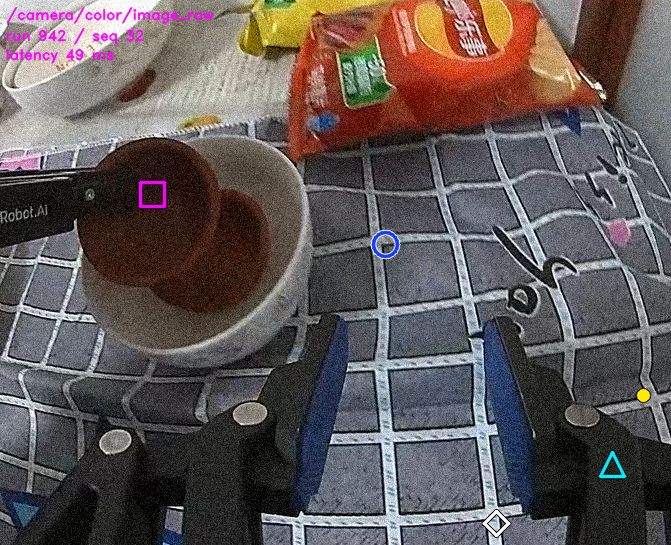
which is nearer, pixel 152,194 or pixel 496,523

pixel 496,523

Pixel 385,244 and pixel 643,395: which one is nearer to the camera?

pixel 643,395

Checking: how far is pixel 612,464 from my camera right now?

approximately 61 mm

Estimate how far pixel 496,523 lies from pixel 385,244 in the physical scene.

approximately 153 mm

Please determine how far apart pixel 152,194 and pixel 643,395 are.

approximately 260 mm

